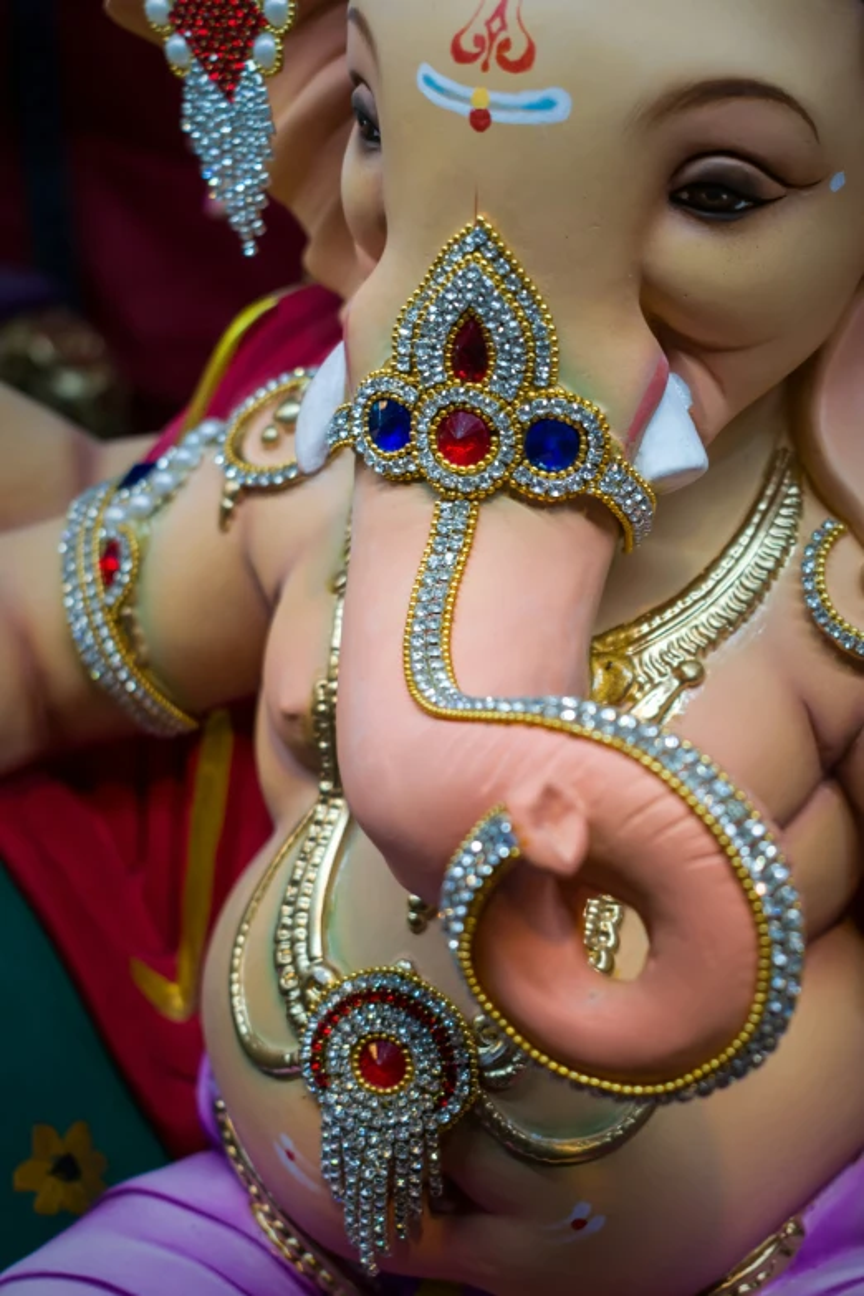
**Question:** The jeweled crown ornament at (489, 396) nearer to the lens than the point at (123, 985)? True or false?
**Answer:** true

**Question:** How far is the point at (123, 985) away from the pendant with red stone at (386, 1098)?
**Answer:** 14.7 centimetres

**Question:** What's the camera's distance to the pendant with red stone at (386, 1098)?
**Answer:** 66.0 centimetres

